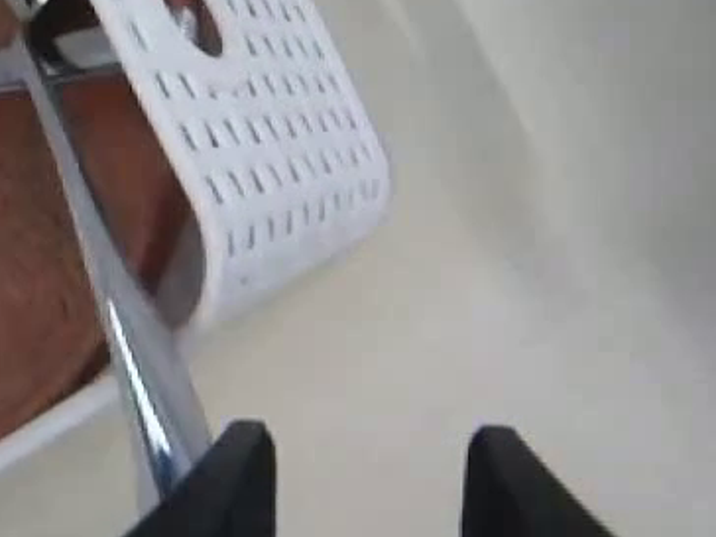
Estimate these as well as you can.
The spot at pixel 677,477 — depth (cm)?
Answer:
Estimated at 21.3 cm.
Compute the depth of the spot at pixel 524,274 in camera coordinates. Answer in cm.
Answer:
Roughly 22.1 cm from the viewpoint.
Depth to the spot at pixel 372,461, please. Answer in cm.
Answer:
The spot at pixel 372,461 sits about 24.7 cm away.
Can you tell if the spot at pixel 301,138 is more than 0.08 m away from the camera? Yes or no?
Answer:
yes
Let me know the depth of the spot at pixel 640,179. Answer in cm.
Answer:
I'd estimate 20.6 cm.
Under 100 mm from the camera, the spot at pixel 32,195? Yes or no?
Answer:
no
